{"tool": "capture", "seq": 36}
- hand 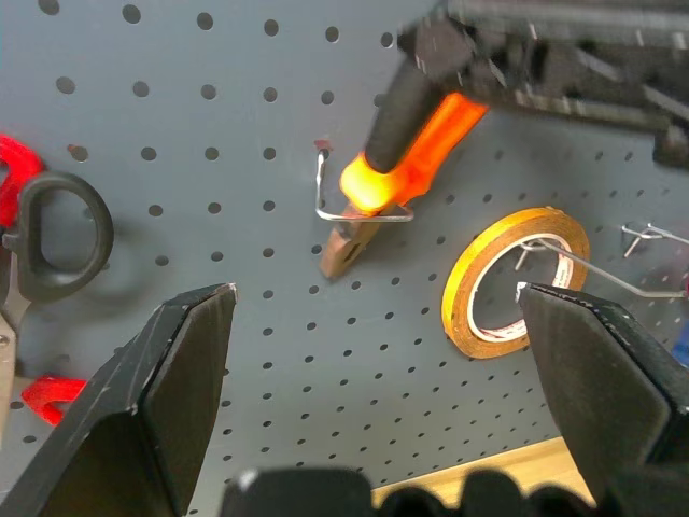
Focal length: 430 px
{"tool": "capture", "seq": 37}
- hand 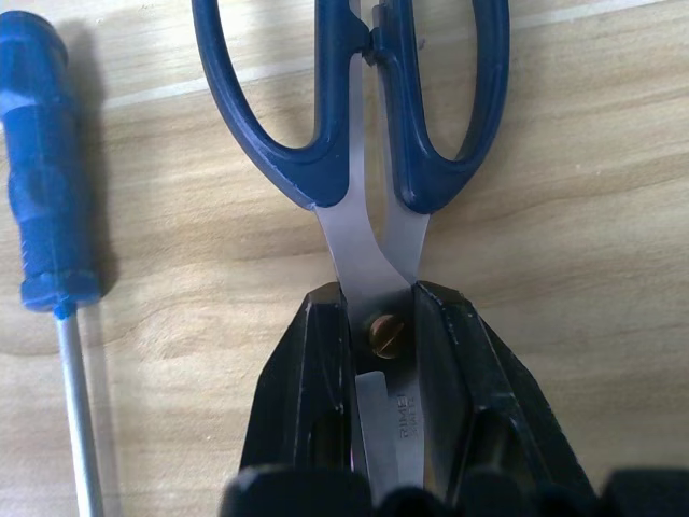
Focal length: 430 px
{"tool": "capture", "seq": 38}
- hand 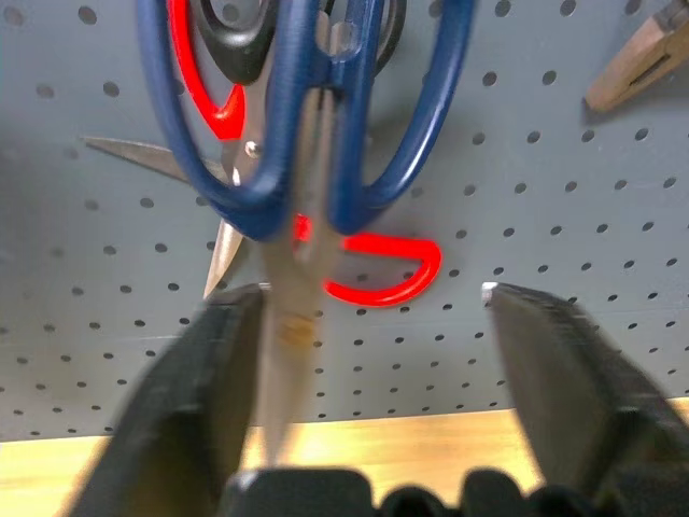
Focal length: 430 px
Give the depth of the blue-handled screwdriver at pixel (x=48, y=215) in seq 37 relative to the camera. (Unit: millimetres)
Depth: 114 mm.

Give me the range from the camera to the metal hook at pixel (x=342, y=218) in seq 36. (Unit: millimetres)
Estimated at 186 mm.

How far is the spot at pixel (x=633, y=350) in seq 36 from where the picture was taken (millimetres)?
It's about 70 mm away.

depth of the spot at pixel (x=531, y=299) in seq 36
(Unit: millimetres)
The spot at pixel (x=531, y=299) in seq 36 sits about 105 mm away.

